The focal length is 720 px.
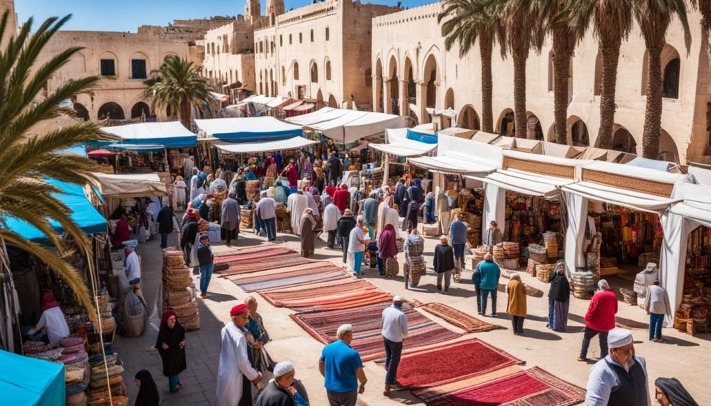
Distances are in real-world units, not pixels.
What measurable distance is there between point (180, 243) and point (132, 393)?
516 centimetres

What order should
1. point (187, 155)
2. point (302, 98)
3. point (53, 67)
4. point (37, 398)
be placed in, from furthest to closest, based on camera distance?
1. point (302, 98)
2. point (187, 155)
3. point (53, 67)
4. point (37, 398)

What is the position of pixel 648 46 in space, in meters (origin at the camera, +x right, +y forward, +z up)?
(6.11, 15.04, 3.27)

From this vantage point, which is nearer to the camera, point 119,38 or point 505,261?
point 505,261

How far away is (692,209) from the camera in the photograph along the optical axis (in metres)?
10.0

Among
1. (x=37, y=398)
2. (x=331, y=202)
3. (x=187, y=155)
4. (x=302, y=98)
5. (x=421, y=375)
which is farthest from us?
(x=302, y=98)

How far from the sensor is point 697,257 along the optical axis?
36.3 ft

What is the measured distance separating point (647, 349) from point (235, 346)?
574 cm

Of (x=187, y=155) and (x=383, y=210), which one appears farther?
(x=187, y=155)

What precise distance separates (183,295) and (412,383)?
12.5 ft

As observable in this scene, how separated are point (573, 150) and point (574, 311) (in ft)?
12.8

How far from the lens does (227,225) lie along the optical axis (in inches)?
613

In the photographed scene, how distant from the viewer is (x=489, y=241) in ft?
45.0

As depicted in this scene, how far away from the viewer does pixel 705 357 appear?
932 cm

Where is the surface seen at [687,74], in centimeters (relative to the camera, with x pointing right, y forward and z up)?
(806, 1752, 312)

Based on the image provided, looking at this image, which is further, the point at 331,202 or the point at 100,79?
the point at 331,202

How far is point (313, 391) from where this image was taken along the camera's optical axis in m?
8.33

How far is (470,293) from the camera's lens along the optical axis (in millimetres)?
12273

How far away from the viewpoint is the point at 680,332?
1027cm

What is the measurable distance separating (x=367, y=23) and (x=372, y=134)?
1745 centimetres

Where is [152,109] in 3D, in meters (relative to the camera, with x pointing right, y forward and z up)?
(-10.43, 37.06, 4.81)

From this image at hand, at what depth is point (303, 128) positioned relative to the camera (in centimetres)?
2494

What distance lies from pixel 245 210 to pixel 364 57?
72.7ft
